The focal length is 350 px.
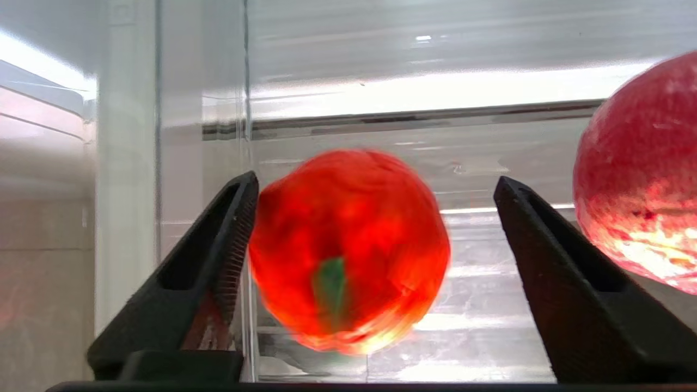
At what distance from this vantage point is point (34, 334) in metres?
1.119

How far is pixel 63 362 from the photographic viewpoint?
110.9cm

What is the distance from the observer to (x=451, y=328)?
0.982m

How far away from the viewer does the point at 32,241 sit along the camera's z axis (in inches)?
43.62

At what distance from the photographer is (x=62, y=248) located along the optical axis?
110.1cm

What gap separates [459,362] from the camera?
974 millimetres

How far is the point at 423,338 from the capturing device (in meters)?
0.988

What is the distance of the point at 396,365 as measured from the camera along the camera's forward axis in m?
0.994
